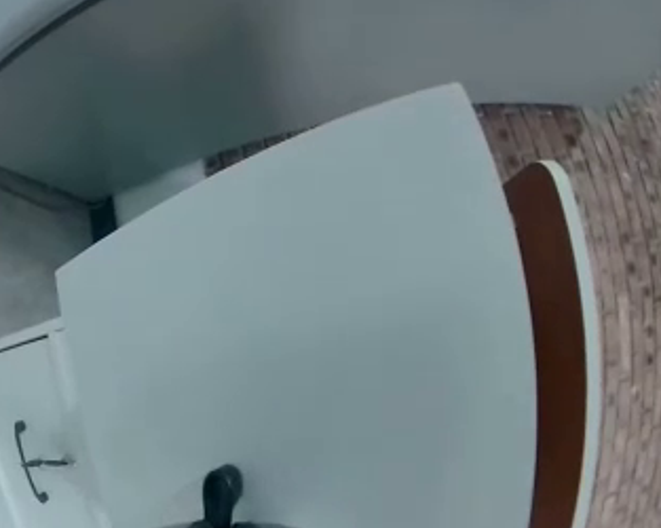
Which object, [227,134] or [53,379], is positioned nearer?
[53,379]

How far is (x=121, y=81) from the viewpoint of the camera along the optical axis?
42.5cm

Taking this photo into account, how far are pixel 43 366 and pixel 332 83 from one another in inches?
26.70

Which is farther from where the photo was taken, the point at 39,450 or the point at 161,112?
the point at 161,112

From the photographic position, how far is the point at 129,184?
72.5 centimetres

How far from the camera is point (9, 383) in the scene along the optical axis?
0.753ft

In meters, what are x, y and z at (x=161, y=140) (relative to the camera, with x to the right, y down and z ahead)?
(-0.329, -0.280, 0.619)

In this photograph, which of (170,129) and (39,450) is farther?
(170,129)

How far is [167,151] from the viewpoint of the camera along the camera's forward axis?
66.7cm

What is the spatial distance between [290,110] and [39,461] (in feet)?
2.50

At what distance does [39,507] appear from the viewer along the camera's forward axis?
200 millimetres

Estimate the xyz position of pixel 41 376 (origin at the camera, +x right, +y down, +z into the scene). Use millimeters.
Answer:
(-310, 106, 235)

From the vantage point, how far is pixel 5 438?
21.4 centimetres

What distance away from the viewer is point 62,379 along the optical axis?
0.769 ft

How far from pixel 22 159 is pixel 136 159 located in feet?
0.81

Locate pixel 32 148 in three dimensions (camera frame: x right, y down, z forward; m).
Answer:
(-0.513, -0.264, 0.438)

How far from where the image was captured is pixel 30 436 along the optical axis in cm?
21.9

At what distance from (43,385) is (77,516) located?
17.0 centimetres

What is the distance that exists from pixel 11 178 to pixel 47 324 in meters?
0.47

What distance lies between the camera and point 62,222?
59.5cm

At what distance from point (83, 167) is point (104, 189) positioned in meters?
0.13
